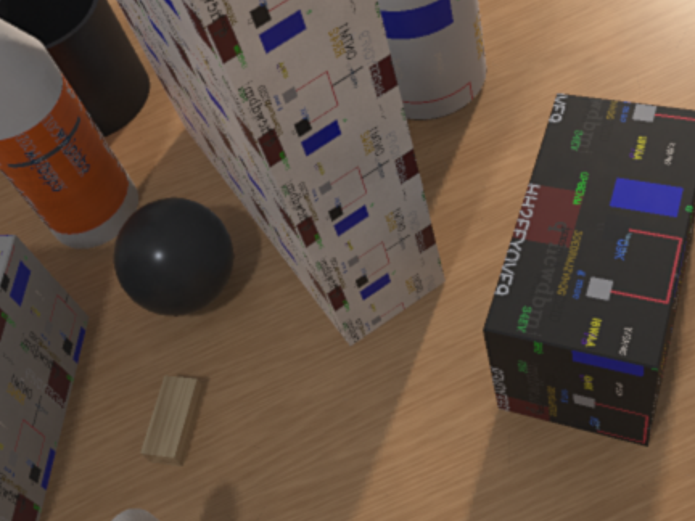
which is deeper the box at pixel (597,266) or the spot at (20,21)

the spot at (20,21)

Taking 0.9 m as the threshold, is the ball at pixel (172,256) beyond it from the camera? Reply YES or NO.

NO

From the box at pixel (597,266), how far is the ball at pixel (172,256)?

0.195 m

